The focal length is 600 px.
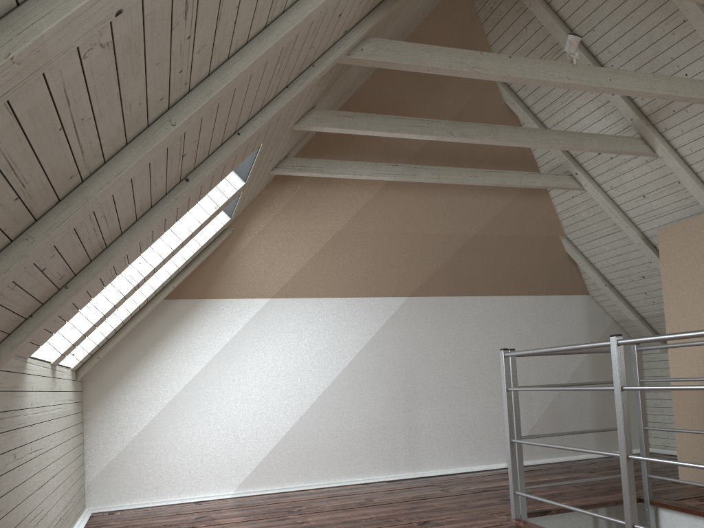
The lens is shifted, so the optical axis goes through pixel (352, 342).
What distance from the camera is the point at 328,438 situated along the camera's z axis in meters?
4.14

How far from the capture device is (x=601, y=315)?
193 inches

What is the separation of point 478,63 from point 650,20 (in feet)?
3.71

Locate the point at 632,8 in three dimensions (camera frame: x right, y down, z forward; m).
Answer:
(1.33, -1.58, 2.87)

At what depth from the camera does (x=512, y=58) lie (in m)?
2.40

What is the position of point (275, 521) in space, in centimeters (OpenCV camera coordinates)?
(-40, 93, 315)

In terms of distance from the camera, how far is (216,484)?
389 cm

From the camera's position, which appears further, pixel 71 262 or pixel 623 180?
pixel 623 180

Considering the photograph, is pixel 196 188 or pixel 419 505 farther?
pixel 419 505

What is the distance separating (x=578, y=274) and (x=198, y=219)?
123 inches

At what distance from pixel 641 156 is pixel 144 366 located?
3239mm

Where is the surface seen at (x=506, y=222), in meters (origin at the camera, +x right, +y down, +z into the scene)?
(1.09, -0.85, 4.29)

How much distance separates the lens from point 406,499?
3529 millimetres

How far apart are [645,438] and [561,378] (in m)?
1.57

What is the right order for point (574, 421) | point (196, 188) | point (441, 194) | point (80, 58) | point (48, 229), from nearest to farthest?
point (80, 58)
point (48, 229)
point (196, 188)
point (441, 194)
point (574, 421)

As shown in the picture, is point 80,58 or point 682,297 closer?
point 80,58

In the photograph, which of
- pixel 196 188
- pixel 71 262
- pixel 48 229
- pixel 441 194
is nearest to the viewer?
pixel 48 229

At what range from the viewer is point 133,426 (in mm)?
3767

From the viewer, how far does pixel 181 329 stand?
3899 millimetres

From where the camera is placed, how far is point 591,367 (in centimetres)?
483

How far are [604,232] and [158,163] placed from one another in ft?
11.4

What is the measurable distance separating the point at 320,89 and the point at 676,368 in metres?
2.67

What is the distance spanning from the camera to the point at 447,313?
14.7ft
